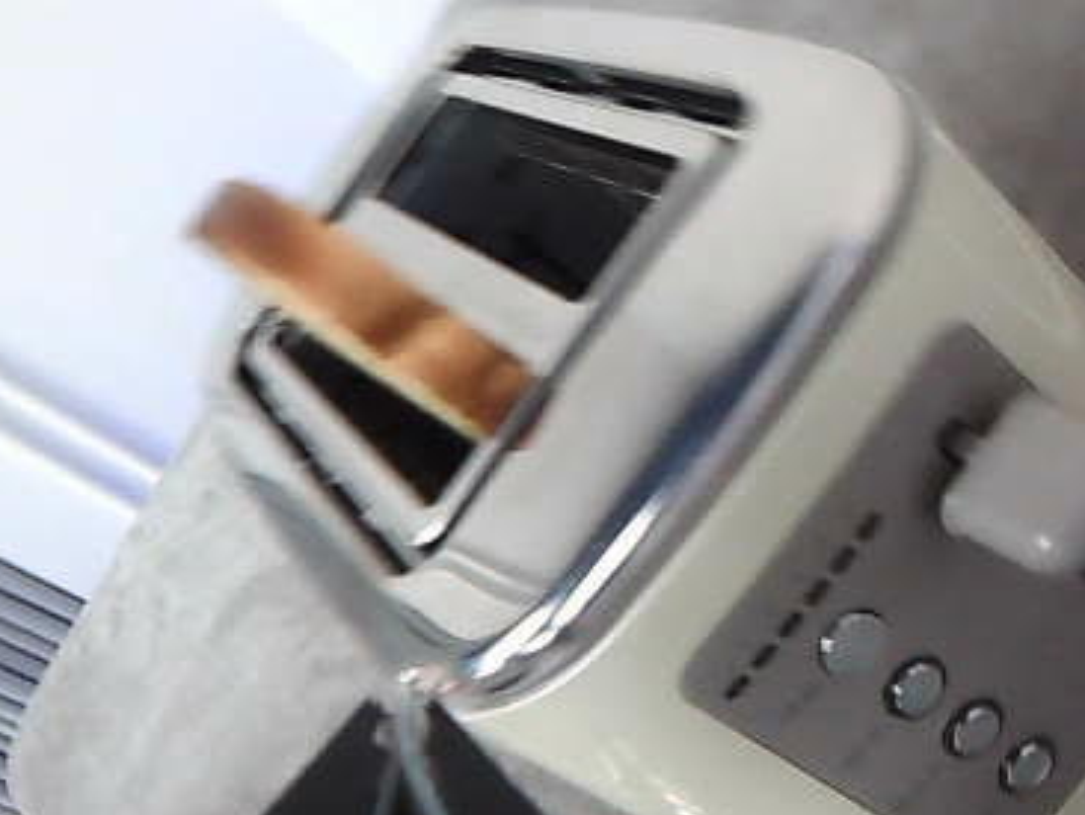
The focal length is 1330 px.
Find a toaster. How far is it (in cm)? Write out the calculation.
Location: (846, 558)
Endpoints: (538, 766), (972, 166)
Size in the image = √((972 - 538)² + (766 - 166)²) = 741 px
Real size ≈ 13.8 cm
Distance = focal length · real size / size in the image = 1330 · 13.8 / 741 = 24.8 cm
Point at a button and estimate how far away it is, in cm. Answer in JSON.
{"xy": [852, 647], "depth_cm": 25.0}
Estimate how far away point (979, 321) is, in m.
0.239
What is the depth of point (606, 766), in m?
0.258
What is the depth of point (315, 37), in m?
1.452
